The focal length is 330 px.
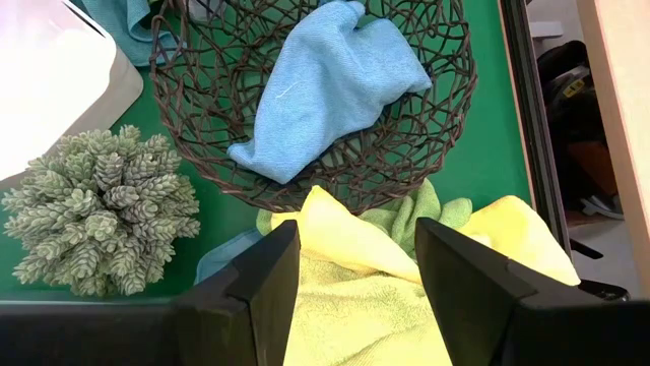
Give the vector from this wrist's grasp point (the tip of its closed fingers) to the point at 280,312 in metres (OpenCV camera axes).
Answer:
(-0.021, 0.013, -0.029)

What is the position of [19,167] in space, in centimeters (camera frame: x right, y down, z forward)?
(-29.6, -1.5, 31.8)

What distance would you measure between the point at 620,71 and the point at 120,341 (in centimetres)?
60.3

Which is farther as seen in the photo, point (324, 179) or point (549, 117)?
point (549, 117)

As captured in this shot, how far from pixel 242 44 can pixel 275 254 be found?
15.40 inches

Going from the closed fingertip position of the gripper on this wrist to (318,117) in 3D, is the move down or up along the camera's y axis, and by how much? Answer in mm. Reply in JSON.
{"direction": "up", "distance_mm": 90}

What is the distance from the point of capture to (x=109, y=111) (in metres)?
0.366

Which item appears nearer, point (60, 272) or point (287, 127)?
point (60, 272)

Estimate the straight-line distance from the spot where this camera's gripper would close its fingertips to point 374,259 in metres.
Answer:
0.173

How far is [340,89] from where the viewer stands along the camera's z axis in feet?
1.212

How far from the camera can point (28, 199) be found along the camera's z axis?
0.253 meters

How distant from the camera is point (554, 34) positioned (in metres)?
1.318

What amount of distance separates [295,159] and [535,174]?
1.029ft

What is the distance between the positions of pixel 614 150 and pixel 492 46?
21.6 centimetres

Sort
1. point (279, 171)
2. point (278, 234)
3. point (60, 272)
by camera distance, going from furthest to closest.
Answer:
point (279, 171)
point (60, 272)
point (278, 234)

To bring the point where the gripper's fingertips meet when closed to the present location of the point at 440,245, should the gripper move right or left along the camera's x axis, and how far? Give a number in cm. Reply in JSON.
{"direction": "right", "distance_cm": 2.0}

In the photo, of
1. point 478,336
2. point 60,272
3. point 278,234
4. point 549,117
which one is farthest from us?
point 549,117

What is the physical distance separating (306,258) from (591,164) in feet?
2.808

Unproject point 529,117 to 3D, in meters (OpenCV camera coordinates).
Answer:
(0.269, -0.085, 0.429)

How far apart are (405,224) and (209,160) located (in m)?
0.207

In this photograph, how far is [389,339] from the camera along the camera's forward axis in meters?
0.280

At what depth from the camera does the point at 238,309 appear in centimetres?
5.5

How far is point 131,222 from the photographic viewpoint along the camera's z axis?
27.7 centimetres

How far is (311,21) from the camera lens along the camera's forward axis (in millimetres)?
350

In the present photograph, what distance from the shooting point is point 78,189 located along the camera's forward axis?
0.254m

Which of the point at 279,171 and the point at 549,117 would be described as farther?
the point at 549,117

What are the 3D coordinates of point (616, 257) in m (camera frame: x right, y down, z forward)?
(0.906, 0.232, 1.011)
